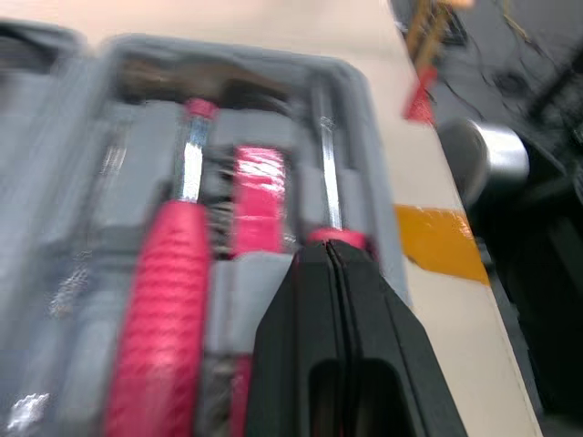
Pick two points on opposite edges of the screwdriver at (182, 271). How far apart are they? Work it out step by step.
Physical size ~ 2.0 cm
Endpoints: (137, 265), (208, 275)
Size in pixels = sqrt((208 - 137)**2 + (275 - 265)**2) = 72 px
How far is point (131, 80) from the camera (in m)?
0.151
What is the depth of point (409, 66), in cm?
20.9
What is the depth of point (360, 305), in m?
0.065
